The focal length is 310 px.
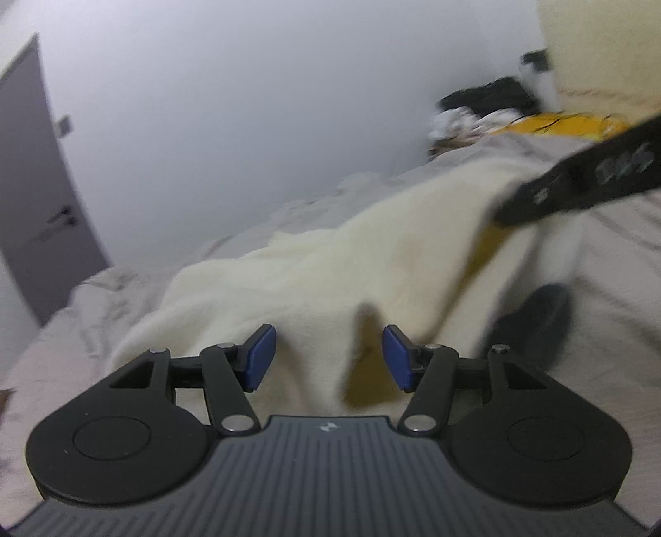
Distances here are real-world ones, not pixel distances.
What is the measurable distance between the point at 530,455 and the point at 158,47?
129.5cm

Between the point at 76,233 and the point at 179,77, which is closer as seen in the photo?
the point at 179,77

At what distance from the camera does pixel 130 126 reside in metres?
0.928

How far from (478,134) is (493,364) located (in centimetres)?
107.8

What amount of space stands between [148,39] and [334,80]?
73.4 centimetres

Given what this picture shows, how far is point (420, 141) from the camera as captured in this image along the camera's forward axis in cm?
102.4

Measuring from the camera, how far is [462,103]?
962mm

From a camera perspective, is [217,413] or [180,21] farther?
[180,21]

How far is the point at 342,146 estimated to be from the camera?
1.010 metres

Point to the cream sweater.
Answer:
[330,264]

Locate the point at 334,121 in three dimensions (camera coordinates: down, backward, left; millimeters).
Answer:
(-473, -972, -24)

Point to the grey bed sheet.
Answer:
[611,298]

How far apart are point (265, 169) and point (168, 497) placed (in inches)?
42.27

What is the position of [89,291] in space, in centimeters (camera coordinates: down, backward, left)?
(6.6, -53.6, 53.2)

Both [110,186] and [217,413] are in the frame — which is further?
[110,186]

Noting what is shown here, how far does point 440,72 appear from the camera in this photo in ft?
3.022

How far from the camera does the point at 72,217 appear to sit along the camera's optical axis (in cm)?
110.5

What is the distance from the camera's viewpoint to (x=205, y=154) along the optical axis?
3.269 ft

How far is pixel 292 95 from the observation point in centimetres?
92.5
